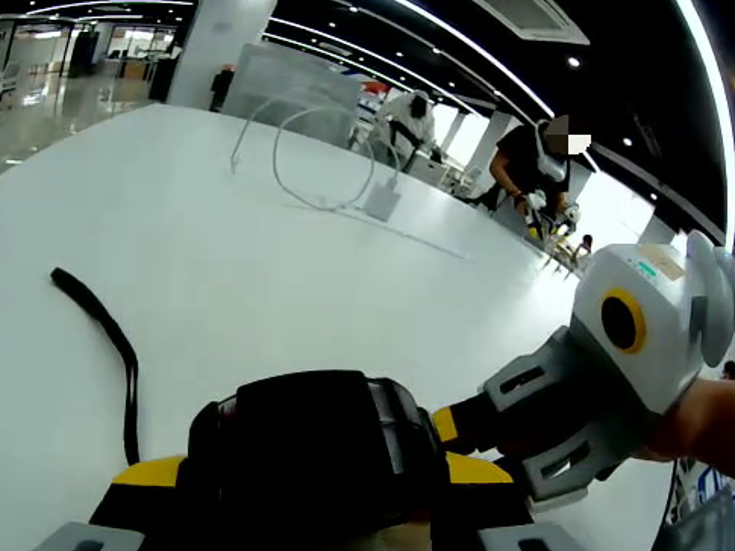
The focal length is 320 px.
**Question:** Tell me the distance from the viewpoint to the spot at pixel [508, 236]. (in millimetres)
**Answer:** 1227 millimetres

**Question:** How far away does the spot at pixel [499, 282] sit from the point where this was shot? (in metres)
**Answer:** 0.598 metres

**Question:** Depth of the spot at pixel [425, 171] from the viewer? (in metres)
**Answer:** 3.105 metres

